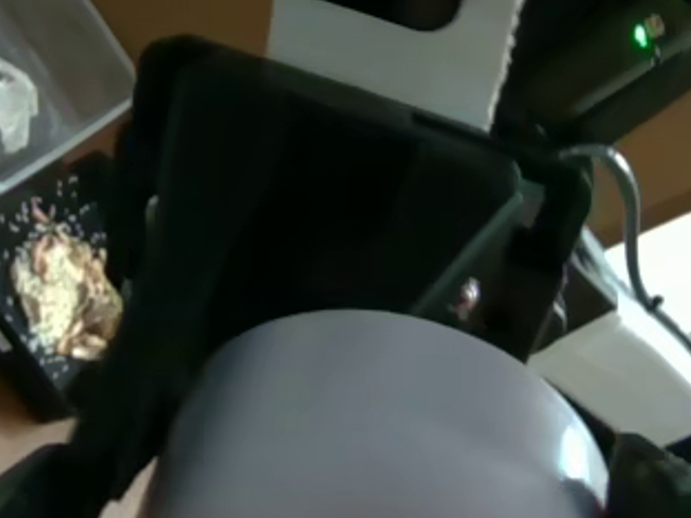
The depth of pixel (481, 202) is 13.0 cm.
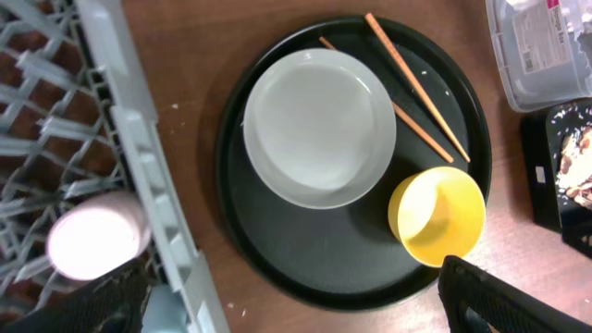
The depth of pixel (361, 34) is 37.9 cm.
